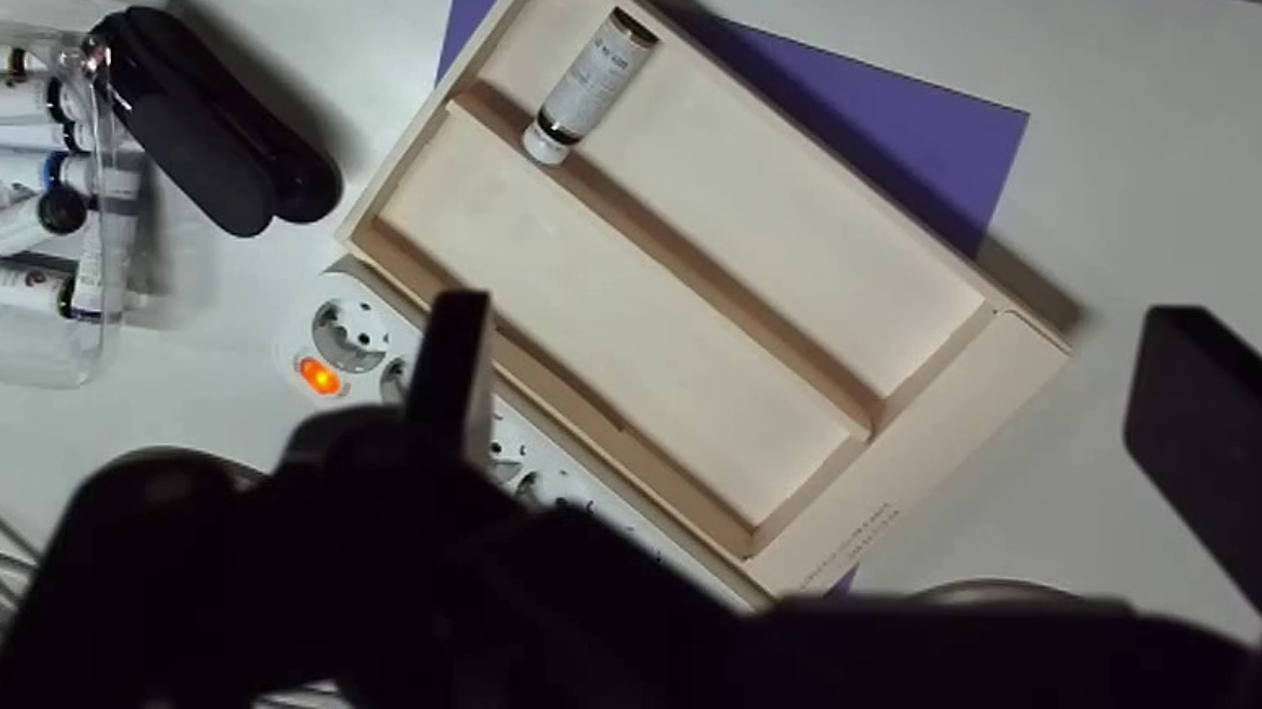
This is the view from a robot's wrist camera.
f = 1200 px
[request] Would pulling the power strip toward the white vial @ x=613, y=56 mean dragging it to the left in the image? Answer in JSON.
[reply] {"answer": "no"}
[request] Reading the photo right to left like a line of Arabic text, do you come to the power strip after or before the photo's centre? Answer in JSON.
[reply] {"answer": "after"}
